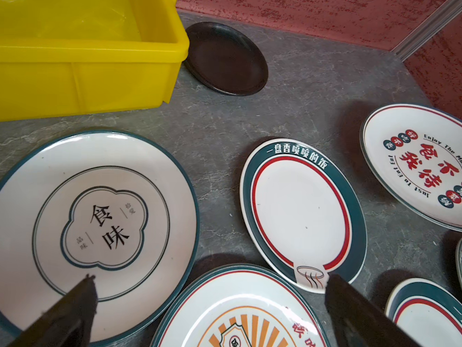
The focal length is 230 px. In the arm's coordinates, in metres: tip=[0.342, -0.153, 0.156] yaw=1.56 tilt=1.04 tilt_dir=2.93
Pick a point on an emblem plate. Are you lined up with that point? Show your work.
Emblem plate: at (87, 237)
Where the gripper would land if lowered straight down: (161, 299)
Error right in the image ≈ -0.071 m
Error up in the image ≈ 0.046 m
Image right, in the arm's axes = (cos(yaw), sin(yaw)) = (cos(1.56), sin(1.56)) = (0.011, 1.000)
Image up, in the arm's axes = (-sin(yaw), cos(yaw)) = (-1.000, 0.011)
Move = error right * image right + error up * image up = -0.071 * (0.011, 1.000) + 0.046 * (-1.000, 0.011) = (-0.047, -0.070) m
Target = tip + move = (0.342, -0.153) + (-0.047, -0.070) = (0.295, -0.223) m
Distance to move = sqrt((-0.047)^2 + (-0.070)^2) = 0.084 m
Lined up (within 0.02 m)? 0.084 >= 0.02, so no
